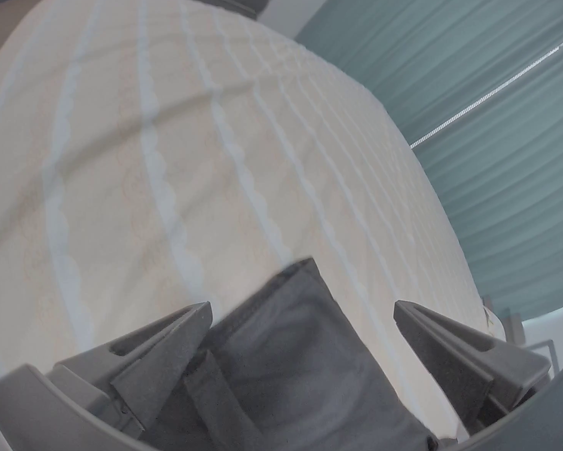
- How much distance separates the camera from the point at <365, 333> (centimetres)? Round it. Answer in a sentence.
- The range from the camera to the point at <365, 333> is 20 centimeters.
- How much distance separates the camera from the point at <462, 230> (centimetres)? Round it. Answer in a sentence.
- The range from the camera to the point at <462, 230> is 108 centimeters.
- How much distance separates the camera from the point at <374, 192> (centimetres)? Round it. Answer in a sentence.
- The range from the camera to the point at <374, 192> is 35 centimeters.
